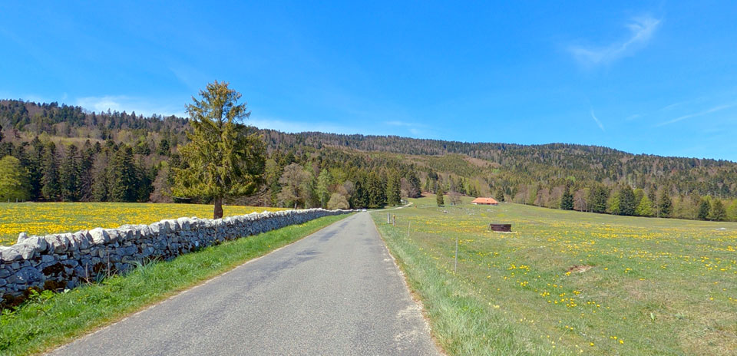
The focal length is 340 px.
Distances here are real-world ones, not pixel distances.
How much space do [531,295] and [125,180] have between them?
288 feet

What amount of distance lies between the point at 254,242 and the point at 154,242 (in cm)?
522

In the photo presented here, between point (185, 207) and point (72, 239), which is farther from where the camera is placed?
point (185, 207)

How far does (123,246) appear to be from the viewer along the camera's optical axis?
29.0ft

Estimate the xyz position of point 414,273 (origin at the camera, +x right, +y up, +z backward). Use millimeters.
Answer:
(1241, -2596, -9164)

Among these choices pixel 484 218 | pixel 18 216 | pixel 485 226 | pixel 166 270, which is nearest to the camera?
pixel 166 270

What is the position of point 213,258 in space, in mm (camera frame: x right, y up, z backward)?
(-5082, -2636, -11086)

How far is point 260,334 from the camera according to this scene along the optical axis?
15.8 ft

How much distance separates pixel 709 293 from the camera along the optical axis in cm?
1005

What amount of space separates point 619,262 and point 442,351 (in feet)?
47.5

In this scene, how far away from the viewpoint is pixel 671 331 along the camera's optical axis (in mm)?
8312

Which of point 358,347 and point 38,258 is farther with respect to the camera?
point 38,258

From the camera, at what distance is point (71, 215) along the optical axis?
30547 millimetres

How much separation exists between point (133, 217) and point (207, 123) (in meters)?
16.4

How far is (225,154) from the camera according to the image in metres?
22.9

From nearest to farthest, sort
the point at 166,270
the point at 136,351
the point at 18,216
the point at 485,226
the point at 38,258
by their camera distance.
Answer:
the point at 136,351 → the point at 38,258 → the point at 166,270 → the point at 18,216 → the point at 485,226

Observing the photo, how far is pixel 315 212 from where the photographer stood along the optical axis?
44.1m

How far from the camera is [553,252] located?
1789cm

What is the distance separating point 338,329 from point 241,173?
67.0 feet

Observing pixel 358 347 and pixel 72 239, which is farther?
pixel 72 239

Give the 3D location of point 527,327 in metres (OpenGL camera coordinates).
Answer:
(3.06, -2.88, -6.50)

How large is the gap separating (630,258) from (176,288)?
61.3 ft

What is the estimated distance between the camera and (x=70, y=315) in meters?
5.57
